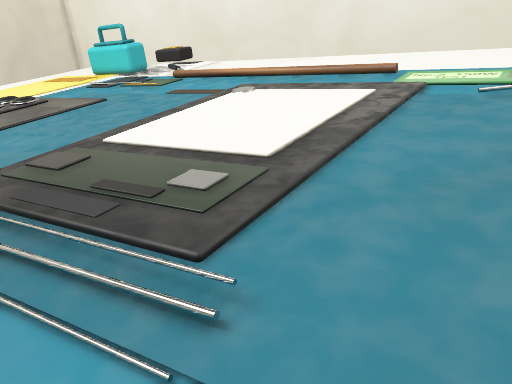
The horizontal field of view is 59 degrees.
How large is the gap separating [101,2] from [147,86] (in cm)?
186.1

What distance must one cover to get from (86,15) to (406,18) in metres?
1.993

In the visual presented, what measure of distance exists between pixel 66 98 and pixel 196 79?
335 millimetres

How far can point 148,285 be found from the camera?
303mm

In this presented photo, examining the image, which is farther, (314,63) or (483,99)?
(314,63)

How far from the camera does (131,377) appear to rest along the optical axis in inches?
9.05

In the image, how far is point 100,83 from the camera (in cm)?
131.9

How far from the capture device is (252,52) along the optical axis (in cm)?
230.0

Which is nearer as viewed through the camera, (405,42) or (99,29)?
(99,29)

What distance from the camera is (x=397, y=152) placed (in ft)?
1.615

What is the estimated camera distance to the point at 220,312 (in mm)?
267

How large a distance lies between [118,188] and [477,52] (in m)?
1.096

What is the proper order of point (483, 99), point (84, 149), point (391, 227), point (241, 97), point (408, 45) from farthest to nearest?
1. point (408, 45)
2. point (241, 97)
3. point (483, 99)
4. point (84, 149)
5. point (391, 227)

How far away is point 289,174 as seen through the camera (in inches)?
17.55

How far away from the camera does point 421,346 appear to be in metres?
0.224

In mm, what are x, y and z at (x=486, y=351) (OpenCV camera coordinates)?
(110, 76, 216)

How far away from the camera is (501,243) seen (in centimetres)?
30.2

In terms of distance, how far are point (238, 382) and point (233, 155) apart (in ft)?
1.104

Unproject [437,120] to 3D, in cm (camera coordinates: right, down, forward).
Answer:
(23.6, -9.3, 59.0)

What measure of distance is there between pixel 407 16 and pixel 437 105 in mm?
1366

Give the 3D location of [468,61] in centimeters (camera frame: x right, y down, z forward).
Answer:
(50.4, -31.0, 107.6)

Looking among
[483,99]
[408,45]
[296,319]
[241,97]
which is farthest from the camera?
[408,45]

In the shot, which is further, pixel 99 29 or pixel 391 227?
pixel 99 29
